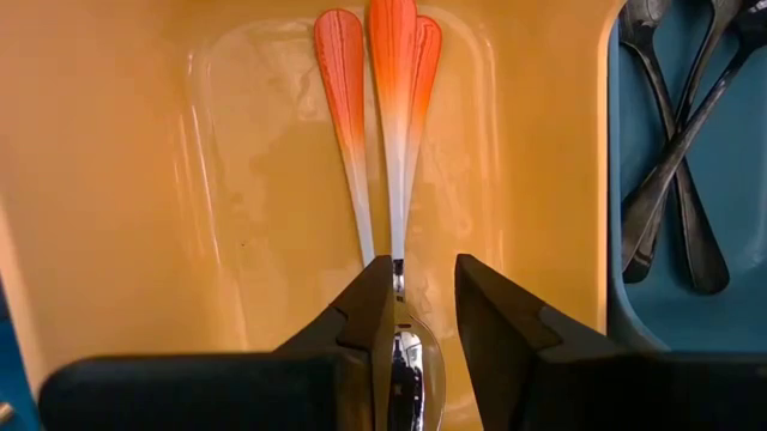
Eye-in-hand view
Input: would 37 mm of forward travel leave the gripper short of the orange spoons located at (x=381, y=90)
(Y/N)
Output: Y
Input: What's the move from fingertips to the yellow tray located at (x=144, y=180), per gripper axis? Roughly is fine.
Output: I'd say 73 mm to the left, 28 mm up and 2 mm forward.
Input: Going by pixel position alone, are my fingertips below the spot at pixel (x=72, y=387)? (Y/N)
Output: N.
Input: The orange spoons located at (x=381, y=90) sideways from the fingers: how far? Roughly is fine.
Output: It comes to 11 mm to the left.
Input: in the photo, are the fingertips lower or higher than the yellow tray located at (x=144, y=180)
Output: The fingertips are lower in the photo.
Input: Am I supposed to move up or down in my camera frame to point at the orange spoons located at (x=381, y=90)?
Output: Up, in its own frame.
